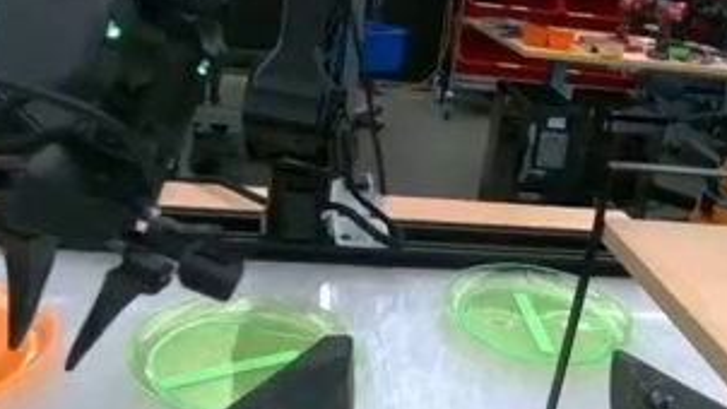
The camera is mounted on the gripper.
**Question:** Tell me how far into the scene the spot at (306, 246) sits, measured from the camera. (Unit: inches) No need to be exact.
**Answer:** Estimated at 26 inches.

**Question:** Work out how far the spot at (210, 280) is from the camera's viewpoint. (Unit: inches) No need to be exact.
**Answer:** 17 inches from the camera.

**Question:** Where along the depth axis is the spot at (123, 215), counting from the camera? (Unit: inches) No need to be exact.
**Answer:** 16 inches.

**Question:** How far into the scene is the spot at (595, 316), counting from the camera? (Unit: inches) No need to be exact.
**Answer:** Roughly 24 inches from the viewpoint.

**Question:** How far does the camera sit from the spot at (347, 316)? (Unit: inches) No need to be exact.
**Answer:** 23 inches from the camera.

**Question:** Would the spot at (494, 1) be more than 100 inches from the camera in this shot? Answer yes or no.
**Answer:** yes

